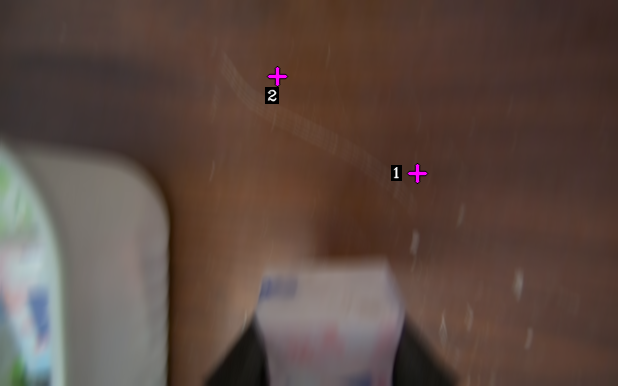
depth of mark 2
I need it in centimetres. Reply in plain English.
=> 13.0 cm from the camera.
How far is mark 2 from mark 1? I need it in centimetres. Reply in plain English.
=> It comes to 9.7 cm.
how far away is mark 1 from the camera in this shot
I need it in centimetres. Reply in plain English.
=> Somewhere near 12.1 cm.
